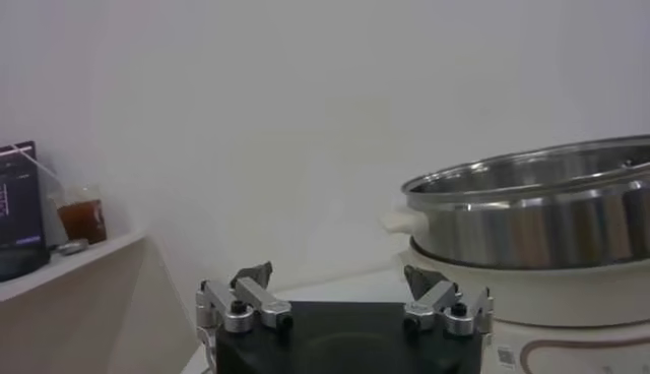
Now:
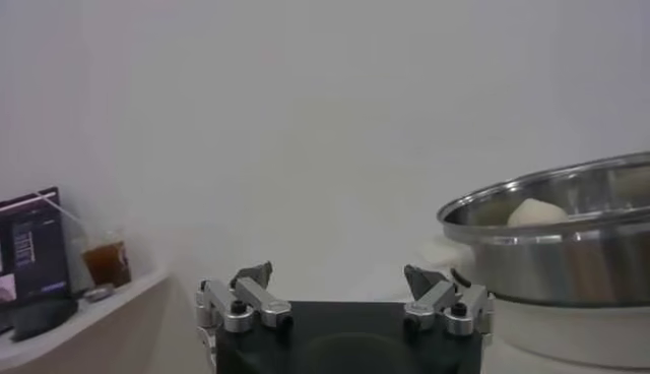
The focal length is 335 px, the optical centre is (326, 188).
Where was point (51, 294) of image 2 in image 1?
[25, 246]
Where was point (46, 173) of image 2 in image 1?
[23, 126]
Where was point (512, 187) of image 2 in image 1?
[477, 168]
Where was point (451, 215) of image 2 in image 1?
[416, 189]
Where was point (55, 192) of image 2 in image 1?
[31, 146]
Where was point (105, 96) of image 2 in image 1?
[87, 51]
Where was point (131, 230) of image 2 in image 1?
[109, 189]
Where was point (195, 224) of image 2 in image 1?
[174, 187]
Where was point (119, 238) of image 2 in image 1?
[95, 196]
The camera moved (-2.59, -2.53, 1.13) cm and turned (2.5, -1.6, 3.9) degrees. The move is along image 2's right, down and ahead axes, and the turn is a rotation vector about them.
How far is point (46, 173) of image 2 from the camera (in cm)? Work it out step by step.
Match in image 1: (23, 126)
Lens distortion: small
Without the rotation = (23, 126) rotated by (-2.5, 1.6, -3.9) degrees = (38, 162)
Disparity in y = 162 - 173 = -11 px
Pixels from centre = 162 - 188 = -26 px
Depth = (focal length * move down - pixels from centre * move ahead) / disparity = (335 * (-2.53) - (-26) * 1.13) / (-11) = (-847.55 - (-29.38)) / (-11) = -818.17 / (-11) = 74.4 cm
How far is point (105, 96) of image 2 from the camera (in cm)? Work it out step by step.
Match in image 1: (87, 51)
Lens distortion: small
Without the rotation = (87, 51) rotated by (-2.5, 1.6, -3.9) degrees = (96, 86)
Disparity in y = 86 - 96 = -10 px
Pixels from centre = 86 - 188 = -102 px
Depth = (focal length * move down - pixels from centre * move ahead) / disparity = (335 * (-2.53) - (-102) * 1.13) / (-10) = (-847.55 - (-115.26)) / (-10) = -732.29 / (-10) = 73.2 cm
